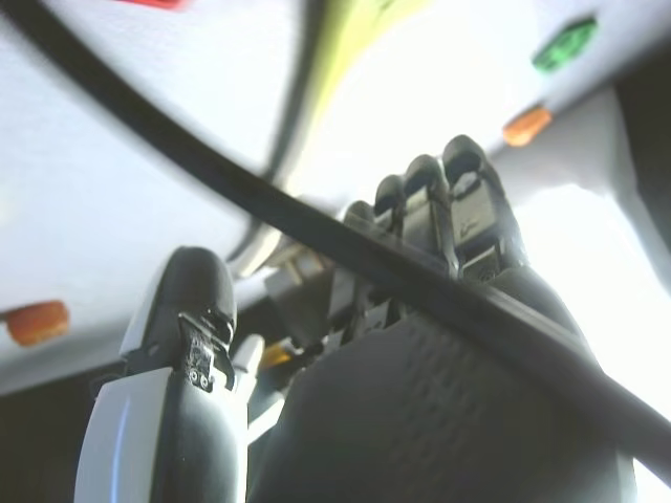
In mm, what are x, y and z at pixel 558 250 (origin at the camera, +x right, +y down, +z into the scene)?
(316, -16, 529)

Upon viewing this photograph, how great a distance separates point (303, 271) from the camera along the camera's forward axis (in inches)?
18.50

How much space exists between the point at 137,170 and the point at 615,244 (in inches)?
23.24

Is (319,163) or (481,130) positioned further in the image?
(481,130)

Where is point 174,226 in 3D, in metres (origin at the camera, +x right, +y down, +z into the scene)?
(-0.147, -0.028, 0.276)

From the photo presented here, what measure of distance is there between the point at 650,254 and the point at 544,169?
0.632 ft

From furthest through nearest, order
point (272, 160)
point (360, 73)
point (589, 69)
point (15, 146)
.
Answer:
point (589, 69)
point (272, 160)
point (360, 73)
point (15, 146)

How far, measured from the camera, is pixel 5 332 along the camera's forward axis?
31.6 cm

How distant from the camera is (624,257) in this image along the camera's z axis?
0.495 meters

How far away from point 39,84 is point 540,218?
22.24 inches

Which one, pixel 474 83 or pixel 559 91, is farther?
pixel 559 91

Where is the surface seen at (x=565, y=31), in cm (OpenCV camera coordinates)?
(15.8, -17.3, 25.1)

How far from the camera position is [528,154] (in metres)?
0.495

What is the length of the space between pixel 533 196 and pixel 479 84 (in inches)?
11.56

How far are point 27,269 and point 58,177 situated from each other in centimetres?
11.3

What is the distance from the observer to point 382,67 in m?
0.203

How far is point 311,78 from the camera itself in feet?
0.601

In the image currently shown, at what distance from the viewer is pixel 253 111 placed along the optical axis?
7.53 inches

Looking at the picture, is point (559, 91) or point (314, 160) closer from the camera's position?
point (314, 160)

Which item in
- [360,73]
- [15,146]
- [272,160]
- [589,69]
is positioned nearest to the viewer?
[15,146]

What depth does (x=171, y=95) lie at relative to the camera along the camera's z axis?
0.157 meters

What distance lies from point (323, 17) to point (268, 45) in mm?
28

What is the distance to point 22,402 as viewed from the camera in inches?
21.83
